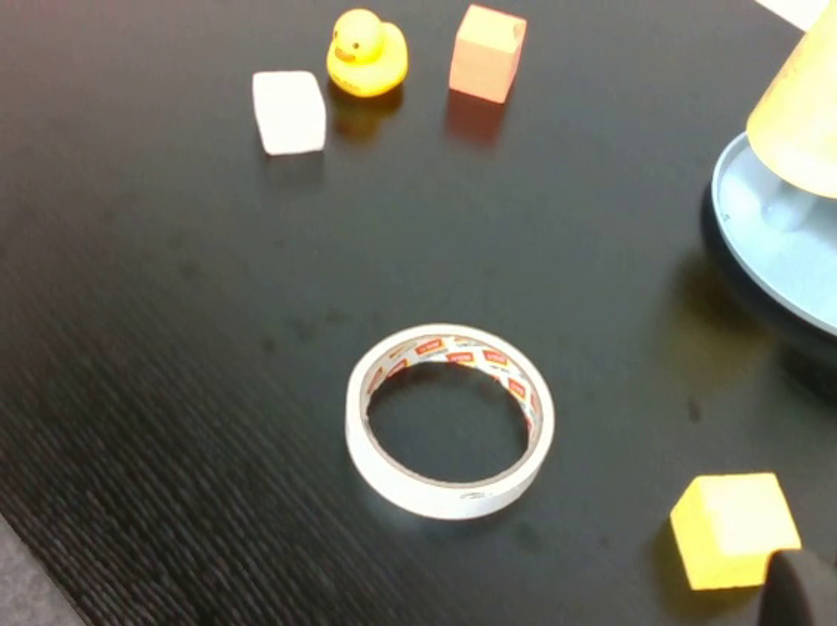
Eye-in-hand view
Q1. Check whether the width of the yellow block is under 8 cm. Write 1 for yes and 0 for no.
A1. 1

